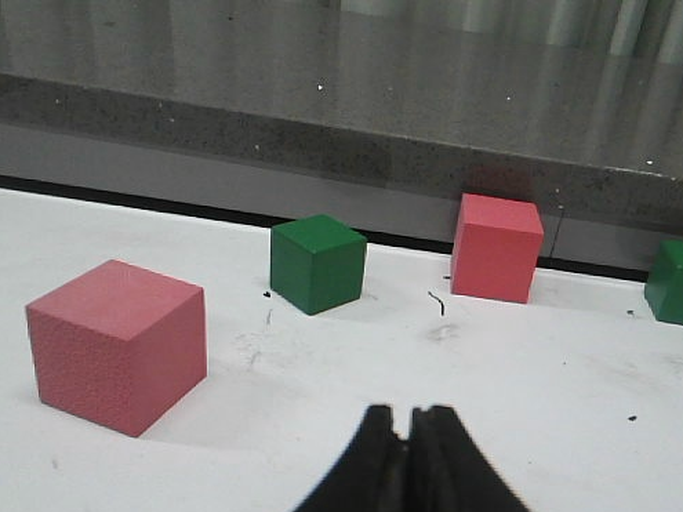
### For the dark green cube at (316,264), is its width over 10 cm?
[A] Yes [B] No
[B] No

### Report the depth value at the dark green cube at (316,264).
[A] 44.2 cm [B] 189.5 cm [C] 116.7 cm [D] 71.8 cm
[A] 44.2 cm

### Tell me the width of the large pink cube at (117,347) in the real world.
[A] 16.8 cm [B] 9.5 cm
[B] 9.5 cm

### Measure how far the large pink cube at (117,347) and the dark green cube at (316,264) are from each other.
[A] 15.4 cm [B] 8.9 cm
[A] 15.4 cm

